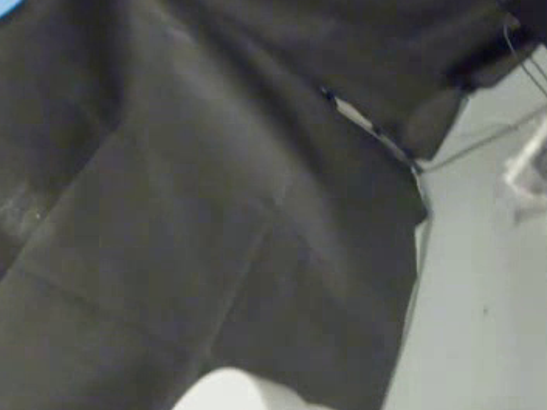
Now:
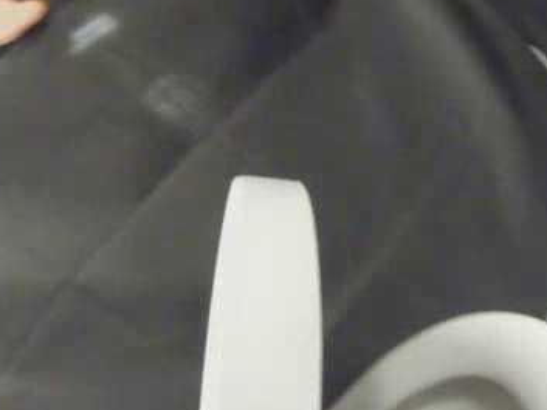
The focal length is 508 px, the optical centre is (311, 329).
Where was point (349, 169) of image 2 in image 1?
[159, 269]
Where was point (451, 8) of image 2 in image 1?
[239, 81]
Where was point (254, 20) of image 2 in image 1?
[41, 133]
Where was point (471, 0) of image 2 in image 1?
[260, 68]
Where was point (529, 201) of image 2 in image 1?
[351, 260]
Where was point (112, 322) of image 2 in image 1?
out of view
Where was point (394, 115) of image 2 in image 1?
[192, 203]
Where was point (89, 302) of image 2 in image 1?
out of view
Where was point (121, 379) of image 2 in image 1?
out of view
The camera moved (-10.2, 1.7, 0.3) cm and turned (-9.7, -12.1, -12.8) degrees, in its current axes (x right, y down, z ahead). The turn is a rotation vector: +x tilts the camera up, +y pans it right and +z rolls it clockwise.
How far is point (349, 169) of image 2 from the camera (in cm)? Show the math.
Same point in image 1: (159, 269)
Lens distortion: too large to triangulate
Depth ≈ 80.1 cm
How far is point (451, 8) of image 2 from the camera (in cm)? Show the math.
Same point in image 1: (239, 81)
Lens distortion: too large to triangulate
Depth ≈ 84.0 cm
